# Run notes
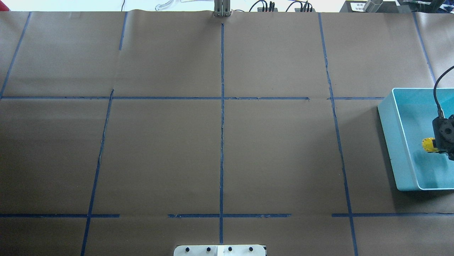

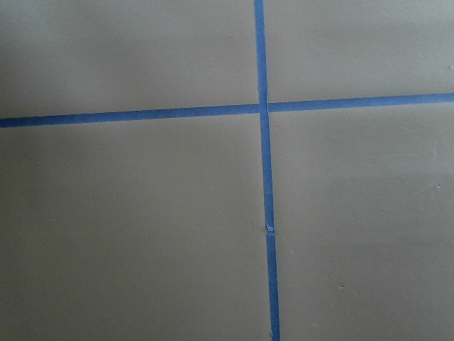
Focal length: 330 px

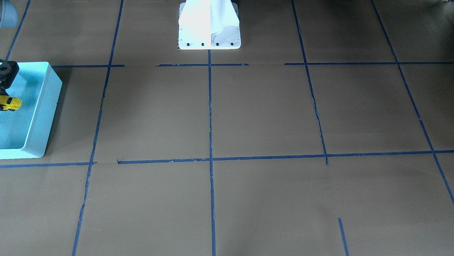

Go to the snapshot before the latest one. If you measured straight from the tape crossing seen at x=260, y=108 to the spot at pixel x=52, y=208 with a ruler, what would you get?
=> around 25.5 centimetres
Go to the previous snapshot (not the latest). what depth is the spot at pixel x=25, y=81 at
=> around 35.8 centimetres
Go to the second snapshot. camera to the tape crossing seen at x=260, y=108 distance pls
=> around 35.9 centimetres
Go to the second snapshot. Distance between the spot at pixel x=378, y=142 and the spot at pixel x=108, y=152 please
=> around 29.5 centimetres
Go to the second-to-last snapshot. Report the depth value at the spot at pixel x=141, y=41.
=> around 35.6 centimetres
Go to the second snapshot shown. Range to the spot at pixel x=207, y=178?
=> around 36.3 centimetres
